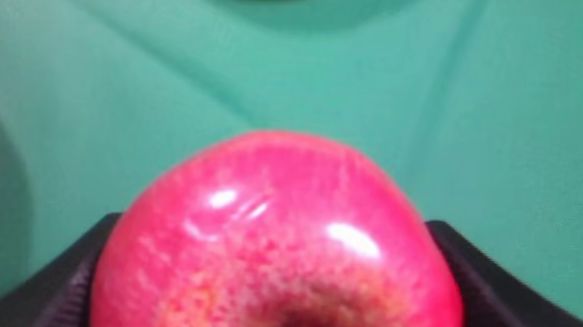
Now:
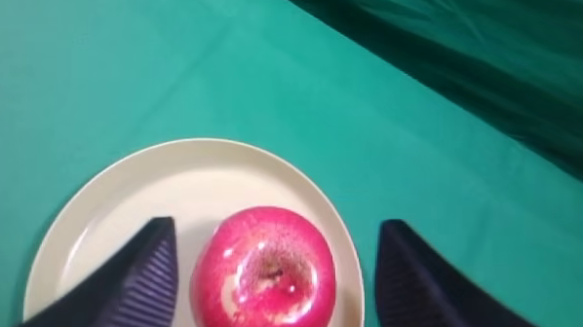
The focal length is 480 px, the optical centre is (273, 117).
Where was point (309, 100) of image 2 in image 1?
out of view
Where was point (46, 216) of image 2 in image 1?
out of view
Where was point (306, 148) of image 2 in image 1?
out of view
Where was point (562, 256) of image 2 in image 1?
out of view
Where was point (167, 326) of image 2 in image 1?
on the gripper
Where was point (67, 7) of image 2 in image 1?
out of view
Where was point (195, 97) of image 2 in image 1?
out of view
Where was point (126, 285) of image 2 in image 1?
on the gripper
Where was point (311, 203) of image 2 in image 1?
out of view
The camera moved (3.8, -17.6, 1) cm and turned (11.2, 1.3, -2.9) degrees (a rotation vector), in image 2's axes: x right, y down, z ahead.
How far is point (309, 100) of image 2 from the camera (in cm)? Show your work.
Same point in image 1: out of view, so can't triangulate
Depth by eye ~ 35.4 cm
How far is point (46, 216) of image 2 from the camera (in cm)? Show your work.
Same point in image 1: out of view, so can't triangulate
Depth by eye ~ 29.7 cm
